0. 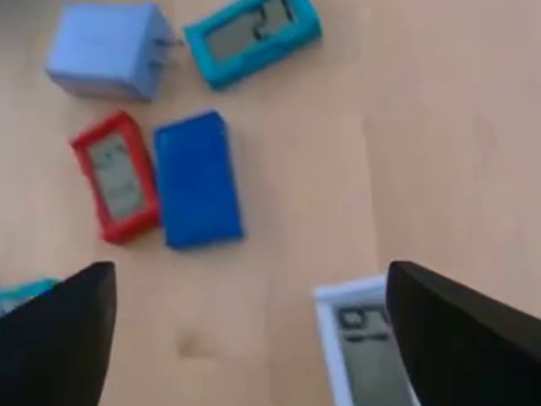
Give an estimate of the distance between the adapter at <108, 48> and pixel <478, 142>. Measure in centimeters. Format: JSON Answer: {"estimate_cm": 18}
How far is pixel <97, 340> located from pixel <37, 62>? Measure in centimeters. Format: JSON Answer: {"estimate_cm": 28}
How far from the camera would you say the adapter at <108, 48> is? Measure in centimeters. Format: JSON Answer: {"estimate_cm": 27}
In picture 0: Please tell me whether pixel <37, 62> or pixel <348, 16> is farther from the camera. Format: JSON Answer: {"estimate": "pixel <37, 62>"}
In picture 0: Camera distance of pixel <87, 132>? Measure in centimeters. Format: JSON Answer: {"estimate_cm": 28}
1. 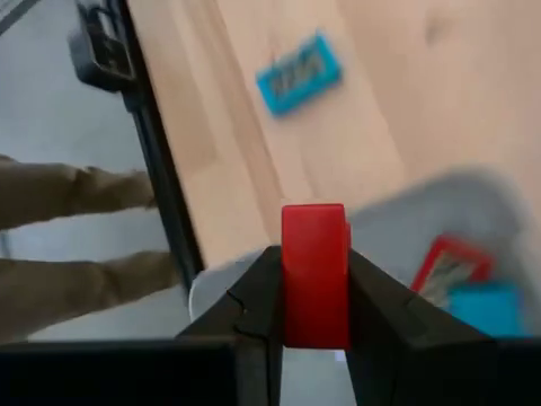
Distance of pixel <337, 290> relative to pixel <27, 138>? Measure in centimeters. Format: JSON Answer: {"estimate_cm": 206}
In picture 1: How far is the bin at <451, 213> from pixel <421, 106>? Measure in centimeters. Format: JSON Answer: {"estimate_cm": 8}
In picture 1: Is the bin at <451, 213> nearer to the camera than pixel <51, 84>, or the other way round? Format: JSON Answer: {"estimate": "bin at <451, 213>"}
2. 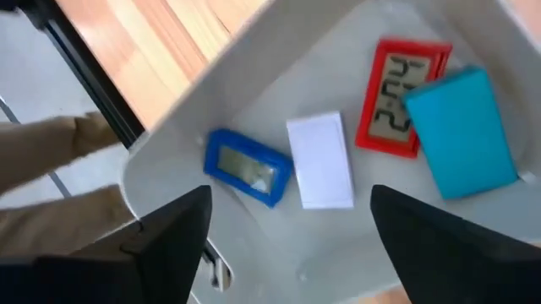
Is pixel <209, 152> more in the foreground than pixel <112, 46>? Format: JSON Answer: {"estimate": true}
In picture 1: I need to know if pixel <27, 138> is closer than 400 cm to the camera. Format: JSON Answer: {"estimate": true}
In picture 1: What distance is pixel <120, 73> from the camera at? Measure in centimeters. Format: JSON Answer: {"estimate_cm": 34}
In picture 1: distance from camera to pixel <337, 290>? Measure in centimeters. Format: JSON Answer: {"estimate_cm": 9}
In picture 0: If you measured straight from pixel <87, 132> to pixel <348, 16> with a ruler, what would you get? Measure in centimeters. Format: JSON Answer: {"estimate_cm": 15}
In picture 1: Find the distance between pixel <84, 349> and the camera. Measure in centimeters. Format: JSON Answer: {"estimate_cm": 3}
